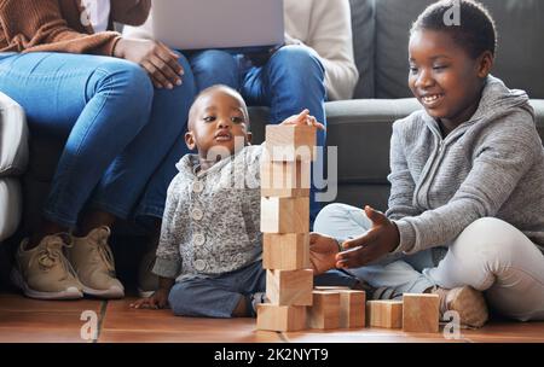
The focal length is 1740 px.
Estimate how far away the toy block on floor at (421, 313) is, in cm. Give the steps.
Edges: (421, 293), (421, 332)
True span ≈ 7.0 cm
Span in the image = 332 - 293 = 39 px
Depth = focal length · true span / span in the image = 1740 · 7.0 / 39 = 312.3 cm
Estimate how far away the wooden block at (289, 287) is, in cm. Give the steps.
Edges: (265, 287), (313, 287)
True span ≈ 8.3 cm
Span in the image = 313 - 265 = 48 px
Depth = focal length · true span / span in the image = 1740 · 8.3 / 48 = 300.9 cm
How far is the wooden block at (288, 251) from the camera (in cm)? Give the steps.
Edges: (262, 251), (309, 251)
True span ≈ 8.0 cm
Span in the image = 309 - 262 = 47 px
Depth = focal length · true span / span in the image = 1740 · 8.0 / 47 = 296.2 cm
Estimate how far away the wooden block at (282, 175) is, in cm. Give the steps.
Edges: (261, 179), (309, 179)
True span ≈ 8.4 cm
Span in the image = 309 - 261 = 48 px
Depth = focal length · true span / span in the image = 1740 · 8.4 / 48 = 304.5 cm
